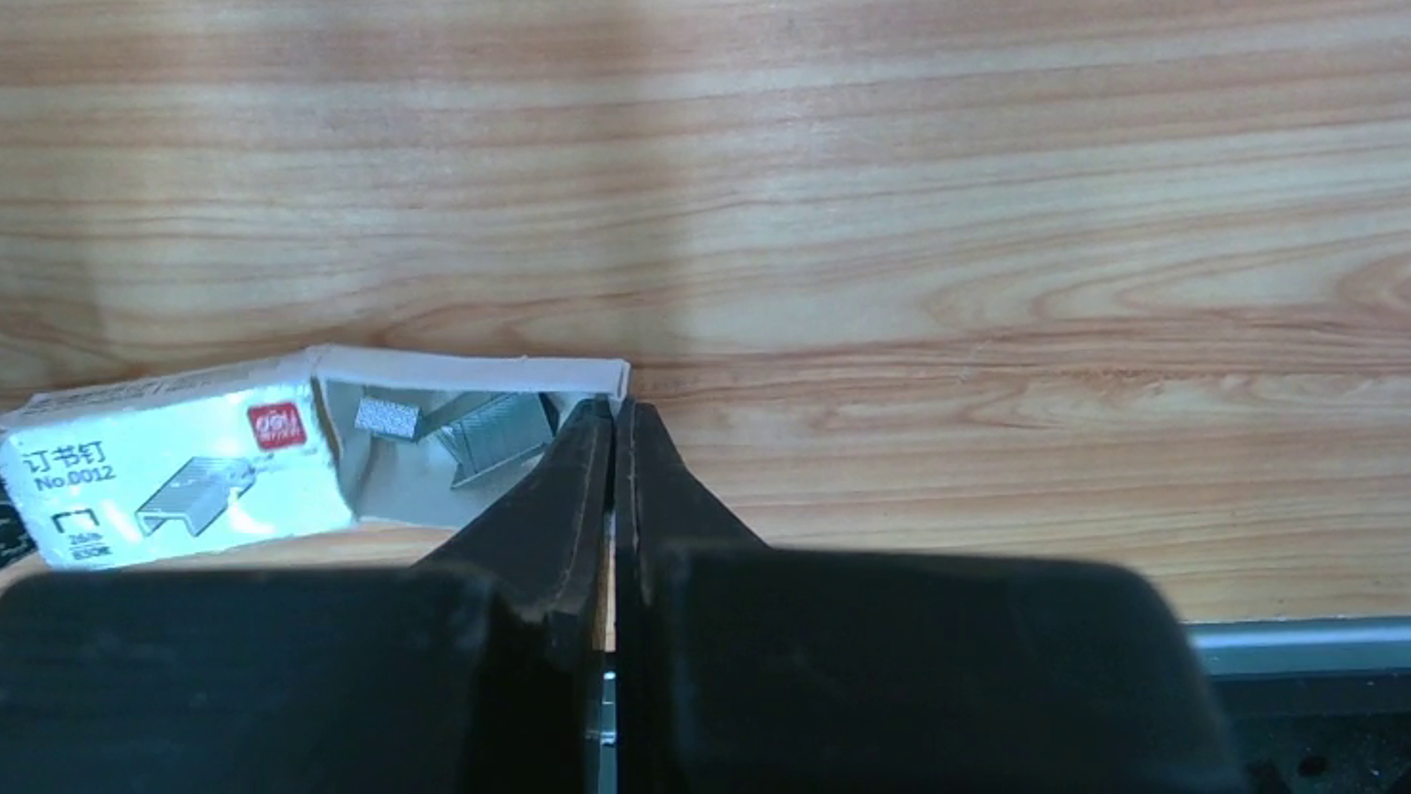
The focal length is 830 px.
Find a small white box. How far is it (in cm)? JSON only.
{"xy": [206, 459], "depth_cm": 14.2}
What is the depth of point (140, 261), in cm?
14.8
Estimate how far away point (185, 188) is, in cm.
14.3
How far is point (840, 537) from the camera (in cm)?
16.7
